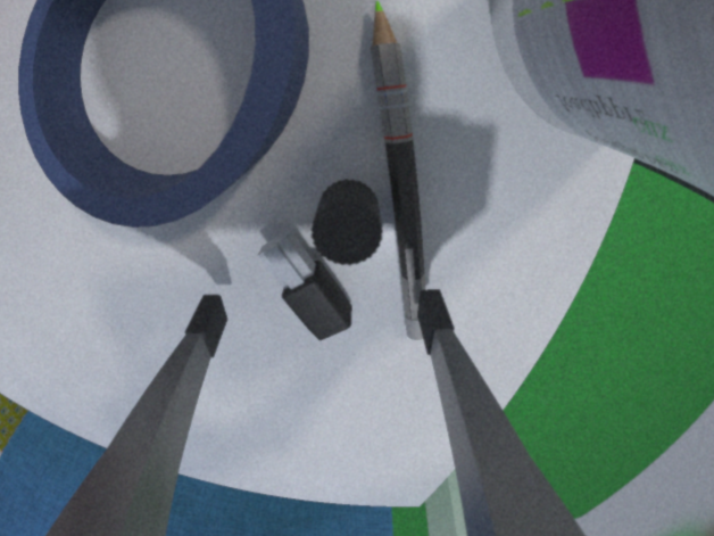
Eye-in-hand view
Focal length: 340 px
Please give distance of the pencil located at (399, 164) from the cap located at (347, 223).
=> The pencil located at (399, 164) and the cap located at (347, 223) are 0.9 inches apart.
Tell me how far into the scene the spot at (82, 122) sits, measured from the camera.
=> In camera coordinates, the spot at (82, 122) has a depth of 3.3 inches.
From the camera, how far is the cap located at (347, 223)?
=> The cap located at (347, 223) has a depth from the camera of 3.4 inches.
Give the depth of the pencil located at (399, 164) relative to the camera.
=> The depth at the pencil located at (399, 164) is 3.6 inches.
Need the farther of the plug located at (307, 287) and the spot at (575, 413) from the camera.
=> Comparing how far the plug located at (307, 287) and the spot at (575, 413) are from the camera, the farther is the spot at (575, 413).
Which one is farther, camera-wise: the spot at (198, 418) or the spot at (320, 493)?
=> Of the pair the spot at (198, 418) and the spot at (320, 493), the one farther out is the spot at (320, 493).
